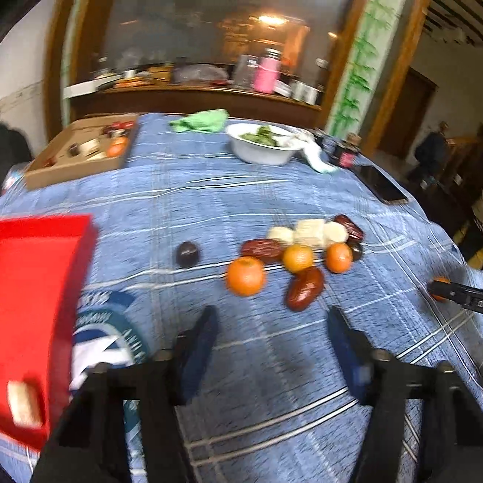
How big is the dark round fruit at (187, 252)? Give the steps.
Physical size: about 2.6 cm
Edge pixels: (187, 241), (187, 268)
Size in the image = 268 - 241 = 27 px
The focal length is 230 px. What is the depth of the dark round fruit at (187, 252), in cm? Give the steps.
Depth = focal length * physical size / size in the image = 230 * 2.6 / 27 = 22.1 cm
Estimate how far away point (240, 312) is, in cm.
19.5
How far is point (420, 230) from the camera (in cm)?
37.6
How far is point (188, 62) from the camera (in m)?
0.727
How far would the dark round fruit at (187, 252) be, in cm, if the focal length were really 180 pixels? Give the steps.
Depth = focal length * physical size / size in the image = 180 * 2.6 / 27 = 17.3 cm
